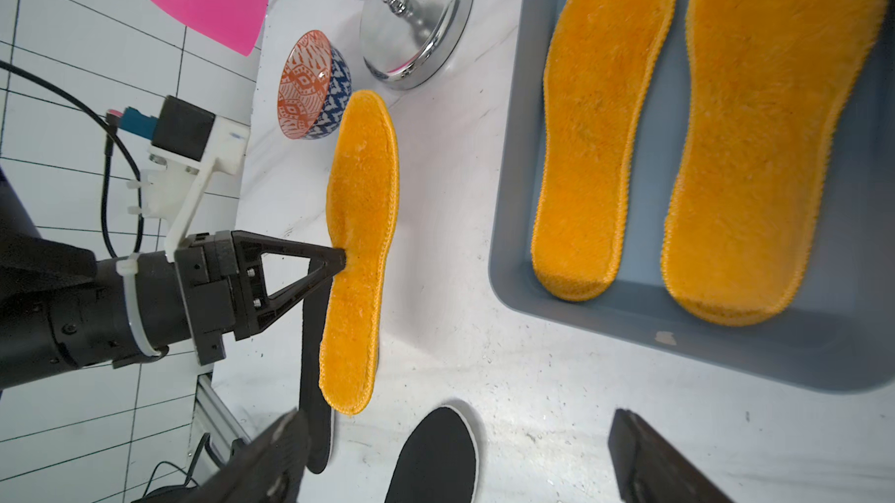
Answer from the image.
Operator: how far do the fingers have to go forward to get to the storage box seen at (768, 355)
Robot: 63 millimetres
Operator: I need to line up with the storage box seen at (768, 355). How far sideways?
Robot: 153 millimetres right
